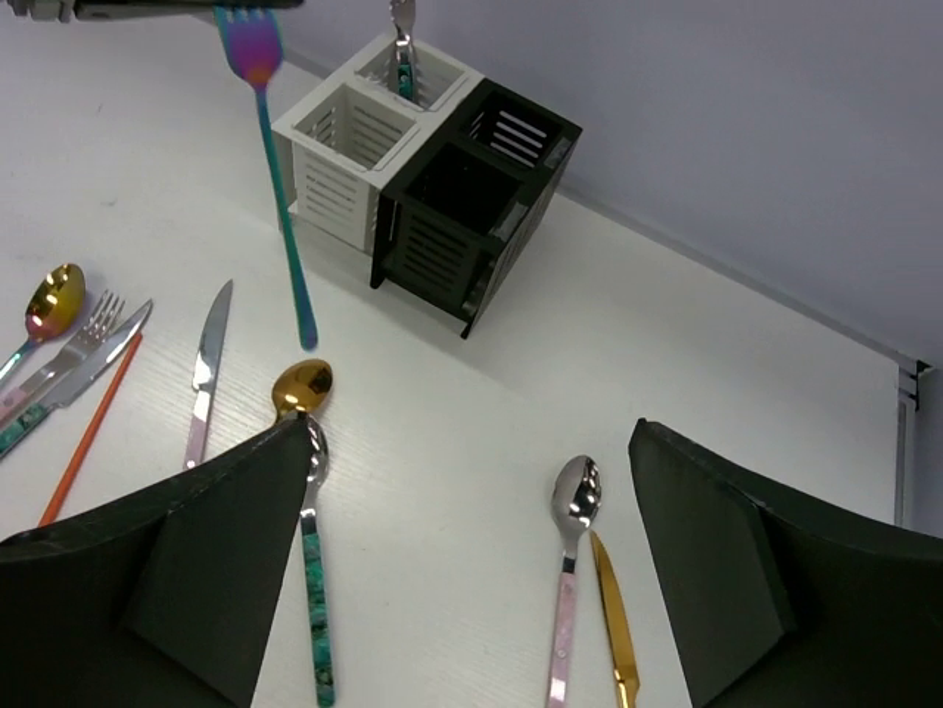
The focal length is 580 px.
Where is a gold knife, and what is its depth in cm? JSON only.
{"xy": [621, 640], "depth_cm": 44.3}
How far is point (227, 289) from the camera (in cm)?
52.8
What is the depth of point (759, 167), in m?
0.585
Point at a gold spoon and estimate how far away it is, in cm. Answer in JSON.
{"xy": [302, 387], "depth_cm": 48.7}
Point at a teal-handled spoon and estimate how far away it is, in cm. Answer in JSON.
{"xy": [246, 30], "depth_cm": 23.7}
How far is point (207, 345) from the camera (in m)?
0.497
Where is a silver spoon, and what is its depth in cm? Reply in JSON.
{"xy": [578, 493], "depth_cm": 47.4}
